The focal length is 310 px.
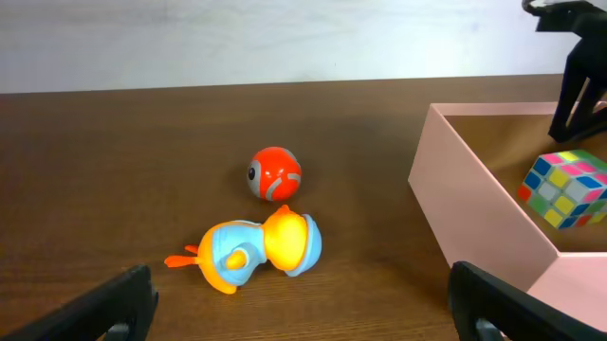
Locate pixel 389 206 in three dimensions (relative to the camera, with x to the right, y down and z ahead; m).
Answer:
(0.093, 0.039, 0.339)

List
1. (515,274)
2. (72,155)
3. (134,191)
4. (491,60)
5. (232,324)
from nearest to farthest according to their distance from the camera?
(515,274) → (232,324) → (134,191) → (72,155) → (491,60)

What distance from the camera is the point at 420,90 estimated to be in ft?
1.91

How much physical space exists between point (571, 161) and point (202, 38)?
1.862 ft

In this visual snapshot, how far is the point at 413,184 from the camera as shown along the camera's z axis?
0.36m

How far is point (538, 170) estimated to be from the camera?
32.5 cm

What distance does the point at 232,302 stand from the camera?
0.824 feet

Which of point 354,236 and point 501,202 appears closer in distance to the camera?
point 501,202

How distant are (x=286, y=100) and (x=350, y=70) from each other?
0.527ft

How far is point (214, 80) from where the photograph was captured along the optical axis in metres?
0.60

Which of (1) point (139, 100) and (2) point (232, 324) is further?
(1) point (139, 100)

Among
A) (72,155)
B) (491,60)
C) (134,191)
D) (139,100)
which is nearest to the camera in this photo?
(134,191)

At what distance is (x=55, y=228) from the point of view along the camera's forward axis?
1.029 ft

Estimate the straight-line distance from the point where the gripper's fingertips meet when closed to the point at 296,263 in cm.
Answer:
16.0

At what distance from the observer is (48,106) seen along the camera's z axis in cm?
52.9

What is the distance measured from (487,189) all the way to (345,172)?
180 mm

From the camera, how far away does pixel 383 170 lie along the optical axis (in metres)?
0.39

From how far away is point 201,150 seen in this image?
426 mm

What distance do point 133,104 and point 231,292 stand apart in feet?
1.41

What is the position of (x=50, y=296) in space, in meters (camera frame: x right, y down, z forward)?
(-0.214, 0.105, 0.256)

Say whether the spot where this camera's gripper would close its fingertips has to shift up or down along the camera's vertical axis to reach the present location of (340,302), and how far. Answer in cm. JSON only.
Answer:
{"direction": "down", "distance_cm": 7.4}

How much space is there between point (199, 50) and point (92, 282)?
439mm

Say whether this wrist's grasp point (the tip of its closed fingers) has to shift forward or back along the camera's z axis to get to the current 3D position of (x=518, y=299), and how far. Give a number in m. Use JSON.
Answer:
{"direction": "back", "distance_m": 0.028}

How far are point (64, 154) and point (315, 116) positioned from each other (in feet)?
1.19

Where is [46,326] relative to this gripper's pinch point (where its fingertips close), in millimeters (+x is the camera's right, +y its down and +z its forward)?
(-49, -3, -36)

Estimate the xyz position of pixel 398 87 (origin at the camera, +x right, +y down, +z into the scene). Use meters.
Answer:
(0.181, -0.162, 0.594)

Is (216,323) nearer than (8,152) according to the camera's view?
Yes
